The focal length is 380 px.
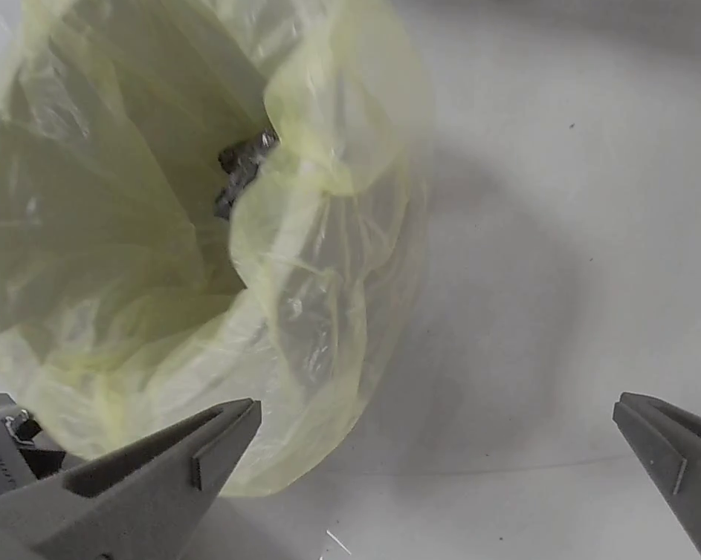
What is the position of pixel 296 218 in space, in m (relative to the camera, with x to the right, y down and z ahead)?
(-0.016, -0.018, 0.114)

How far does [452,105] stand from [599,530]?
440 mm

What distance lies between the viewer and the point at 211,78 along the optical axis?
0.237 m

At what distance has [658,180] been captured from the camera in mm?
283

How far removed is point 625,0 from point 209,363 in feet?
1.678

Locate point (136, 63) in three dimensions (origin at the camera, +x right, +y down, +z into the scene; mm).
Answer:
(-138, -125, 205)

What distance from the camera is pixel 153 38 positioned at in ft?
0.646

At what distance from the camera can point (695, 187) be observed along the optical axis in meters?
0.271

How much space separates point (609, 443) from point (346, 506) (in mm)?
250

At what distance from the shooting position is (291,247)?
0.372 feet

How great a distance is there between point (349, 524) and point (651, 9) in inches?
25.25

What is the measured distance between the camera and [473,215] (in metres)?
0.333

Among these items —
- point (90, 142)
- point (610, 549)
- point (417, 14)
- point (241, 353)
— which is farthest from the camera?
point (417, 14)

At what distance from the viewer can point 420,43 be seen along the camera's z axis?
0.353 meters

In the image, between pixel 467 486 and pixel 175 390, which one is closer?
pixel 175 390

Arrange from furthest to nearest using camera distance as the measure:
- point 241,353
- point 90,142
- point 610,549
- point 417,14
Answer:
1. point 417,14
2. point 610,549
3. point 90,142
4. point 241,353

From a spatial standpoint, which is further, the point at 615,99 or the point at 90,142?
the point at 615,99

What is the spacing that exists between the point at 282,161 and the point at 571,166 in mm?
305

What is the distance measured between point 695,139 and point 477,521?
17.04 inches

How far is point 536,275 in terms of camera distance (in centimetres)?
31.6

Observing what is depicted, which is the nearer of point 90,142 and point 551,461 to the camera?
point 90,142

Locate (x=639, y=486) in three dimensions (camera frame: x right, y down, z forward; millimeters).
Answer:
(255, 207, 281)

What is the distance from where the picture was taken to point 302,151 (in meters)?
0.113
